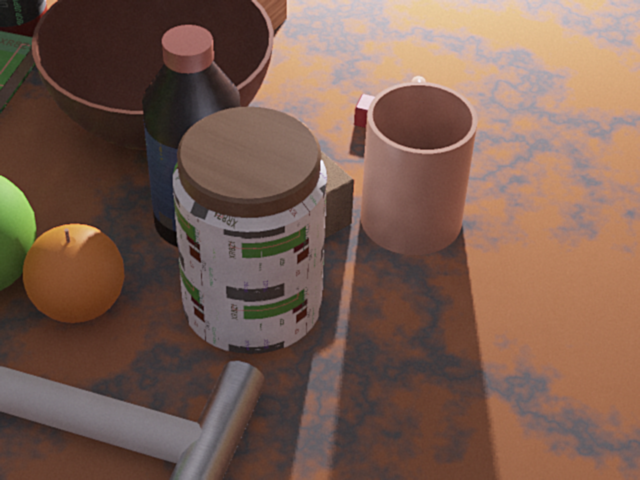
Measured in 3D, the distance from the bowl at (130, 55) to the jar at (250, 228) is 0.314 m.
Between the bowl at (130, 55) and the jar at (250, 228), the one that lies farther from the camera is the bowl.
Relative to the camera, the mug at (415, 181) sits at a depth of 0.774 m.
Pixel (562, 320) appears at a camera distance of 0.785 m.
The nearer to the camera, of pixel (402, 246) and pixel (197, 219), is pixel (197, 219).
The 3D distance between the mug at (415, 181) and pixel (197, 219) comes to 0.159 m.
